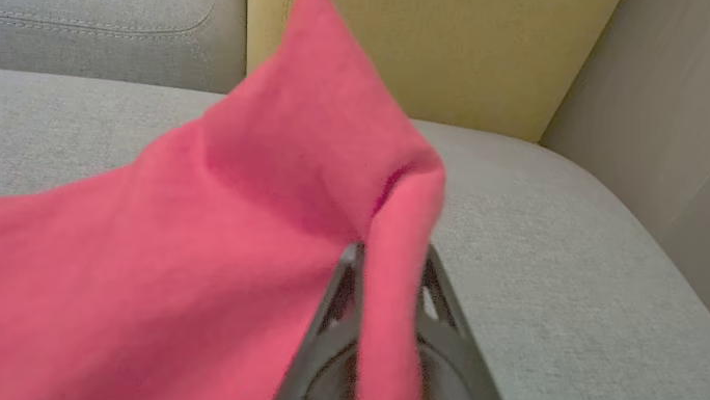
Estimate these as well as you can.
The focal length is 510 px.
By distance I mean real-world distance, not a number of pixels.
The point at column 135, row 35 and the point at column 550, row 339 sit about 41.0 cm from each other.
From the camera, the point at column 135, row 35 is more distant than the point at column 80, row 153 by 18.5 cm.
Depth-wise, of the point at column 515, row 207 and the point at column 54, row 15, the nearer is the point at column 515, row 207.
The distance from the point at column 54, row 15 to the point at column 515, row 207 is 40.2 cm.
